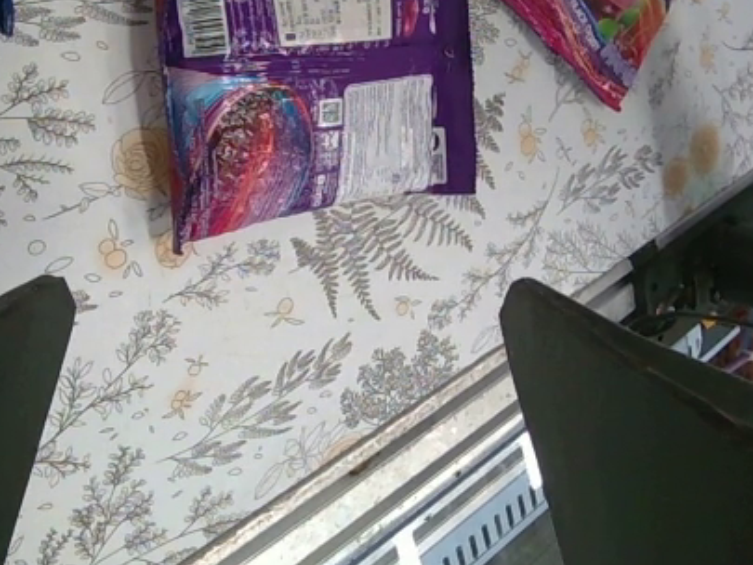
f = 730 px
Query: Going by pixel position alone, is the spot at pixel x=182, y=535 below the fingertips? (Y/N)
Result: Y.
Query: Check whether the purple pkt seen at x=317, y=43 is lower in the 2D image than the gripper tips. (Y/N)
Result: N.
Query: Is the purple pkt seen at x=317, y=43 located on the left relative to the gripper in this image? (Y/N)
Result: N.
